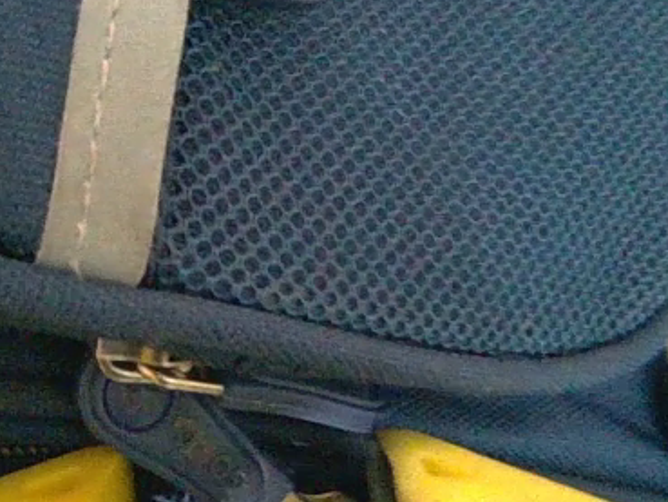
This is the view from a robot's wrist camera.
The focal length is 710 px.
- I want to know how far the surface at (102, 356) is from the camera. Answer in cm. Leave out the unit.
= 8.1
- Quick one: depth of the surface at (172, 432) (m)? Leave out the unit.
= 0.088
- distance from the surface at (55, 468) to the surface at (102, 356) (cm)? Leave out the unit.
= 1.3
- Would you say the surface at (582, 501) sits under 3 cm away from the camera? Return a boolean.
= false
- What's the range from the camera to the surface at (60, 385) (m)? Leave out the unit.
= 0.088
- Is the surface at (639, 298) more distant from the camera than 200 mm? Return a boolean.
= false
